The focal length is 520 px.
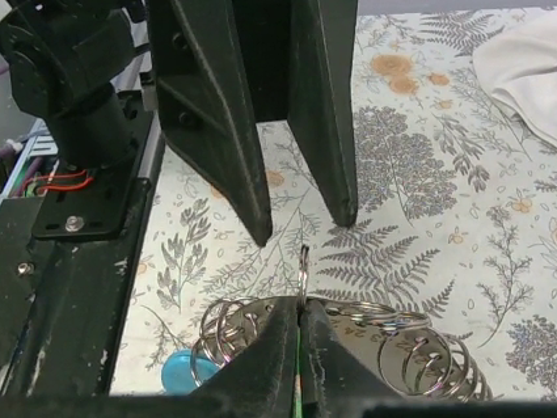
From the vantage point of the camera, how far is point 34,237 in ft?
1.34

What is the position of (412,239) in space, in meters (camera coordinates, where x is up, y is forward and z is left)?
(-0.023, 0.381, -0.100)

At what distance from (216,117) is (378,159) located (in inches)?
11.80

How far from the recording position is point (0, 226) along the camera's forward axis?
1.384 ft

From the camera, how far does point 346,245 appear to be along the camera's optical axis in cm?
38.2

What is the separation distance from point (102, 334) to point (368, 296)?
0.18 metres

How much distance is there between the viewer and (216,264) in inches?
14.94

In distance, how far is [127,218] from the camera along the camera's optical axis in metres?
0.42

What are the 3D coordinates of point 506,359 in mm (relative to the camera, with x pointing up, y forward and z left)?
(-94, 306, -142)

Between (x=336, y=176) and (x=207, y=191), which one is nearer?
(x=336, y=176)

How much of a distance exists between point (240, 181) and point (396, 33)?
50.5 centimetres

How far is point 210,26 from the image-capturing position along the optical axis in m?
0.16

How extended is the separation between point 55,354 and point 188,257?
0.11 meters

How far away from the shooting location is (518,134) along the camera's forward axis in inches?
18.02

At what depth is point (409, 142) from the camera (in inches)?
18.19

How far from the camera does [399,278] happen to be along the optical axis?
0.36 meters

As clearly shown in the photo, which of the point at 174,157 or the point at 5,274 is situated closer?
the point at 5,274

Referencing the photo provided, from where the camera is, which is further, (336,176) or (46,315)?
(46,315)

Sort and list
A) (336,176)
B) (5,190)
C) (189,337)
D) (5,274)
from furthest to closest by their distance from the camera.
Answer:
(5,190)
(5,274)
(189,337)
(336,176)

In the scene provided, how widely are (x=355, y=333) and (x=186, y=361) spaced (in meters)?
0.11

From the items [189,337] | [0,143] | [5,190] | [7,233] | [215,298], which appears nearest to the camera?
[189,337]

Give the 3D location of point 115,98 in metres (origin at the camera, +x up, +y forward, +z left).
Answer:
(0.090, 0.435, 0.133)

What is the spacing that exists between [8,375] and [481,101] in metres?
0.46
